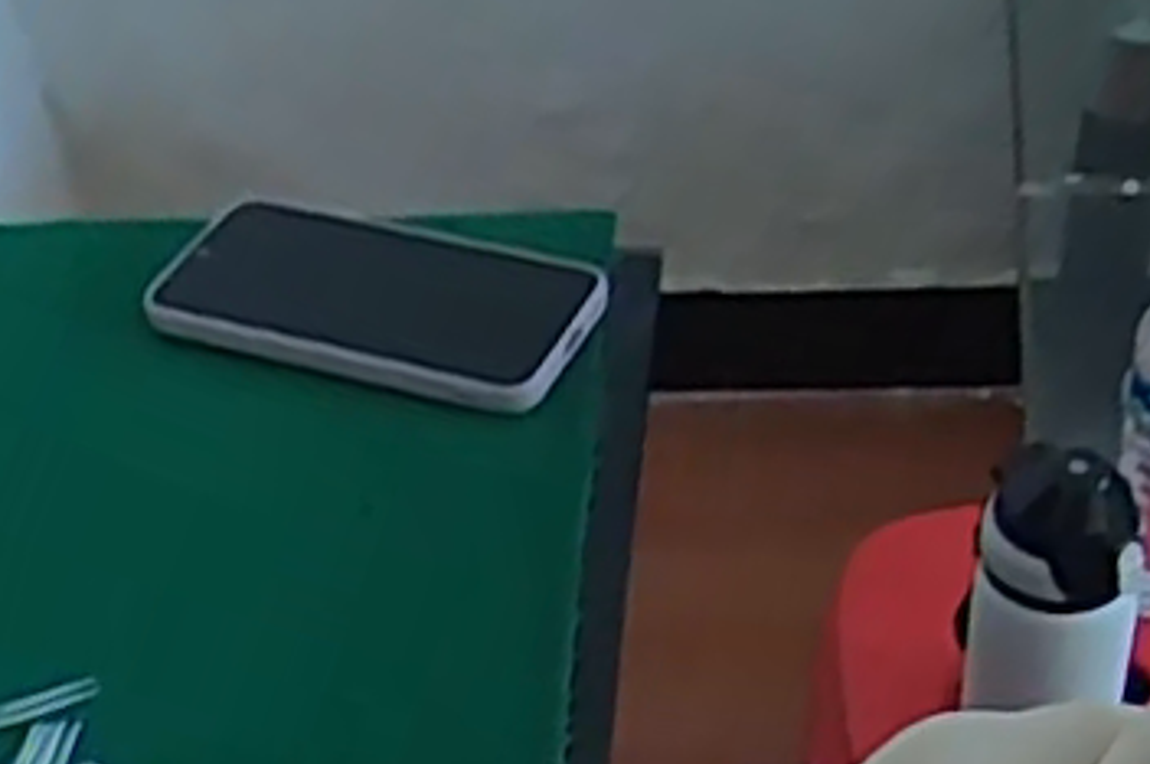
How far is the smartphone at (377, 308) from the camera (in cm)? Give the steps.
Edge pixels: (172, 259), (581, 348)
Real span parallel to the image plane ≈ 15.2 cm
Apparent span = √((581 − 172)² + (348 − 259)²) = 419 px
Focal length ≈ 1900 px
Depth = focal length × real span ÷ apparent span = 1900 × 15.2 ÷ 419 = 68.9 cm
